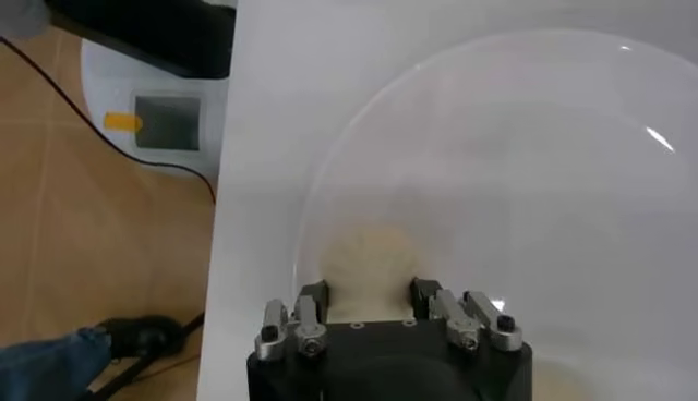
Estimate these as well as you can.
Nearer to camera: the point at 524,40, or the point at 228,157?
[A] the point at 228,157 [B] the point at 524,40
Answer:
B
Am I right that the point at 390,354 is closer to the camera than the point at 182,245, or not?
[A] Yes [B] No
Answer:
A
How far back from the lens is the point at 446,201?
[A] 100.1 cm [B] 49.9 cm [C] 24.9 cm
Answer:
C
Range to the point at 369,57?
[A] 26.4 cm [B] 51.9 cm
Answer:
A
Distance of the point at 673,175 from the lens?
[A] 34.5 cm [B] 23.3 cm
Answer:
B
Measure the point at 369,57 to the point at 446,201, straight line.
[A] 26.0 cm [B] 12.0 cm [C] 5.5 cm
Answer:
B
